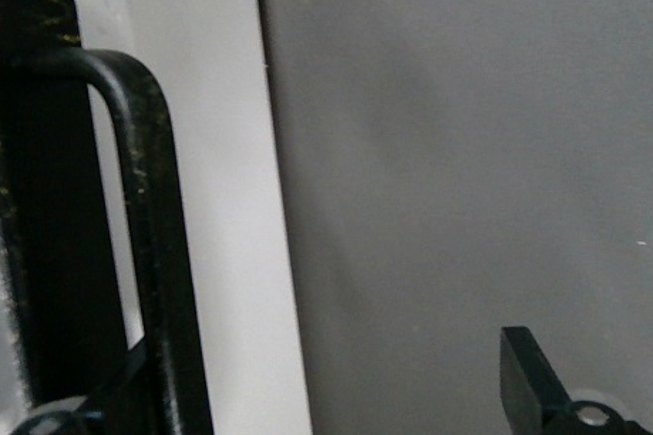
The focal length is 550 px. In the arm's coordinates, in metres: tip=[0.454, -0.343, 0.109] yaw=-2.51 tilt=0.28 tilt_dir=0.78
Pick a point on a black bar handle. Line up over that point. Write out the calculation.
Black bar handle: pixel (157, 238)
Spot straight below the gripper: (421, 249)
Gap right in the picture: about -0.020 m
Gap up in the picture: about 0.052 m
Picture right, in the arm's axes = (cos(yaw), sin(yaw)) = (cos(-2.51), sin(-2.51)) = (-0.807, -0.590)
Picture up, in the arm's axes = (-sin(yaw), cos(yaw)) = (0.590, -0.807)
Move = gap right * picture right + gap up * picture up = -0.020 * (-0.807, -0.590) + 0.052 * (0.590, -0.807) = (0.047, -0.030) m
Target = tip + move = (0.454, -0.343) + (0.047, -0.030) = (0.501, -0.373) m
Length of the move = sqrt(0.047^2 + (-0.030)^2) = 0.056 m
Already lined up (within 0.02 m)? 0.056 >= 0.02, so no
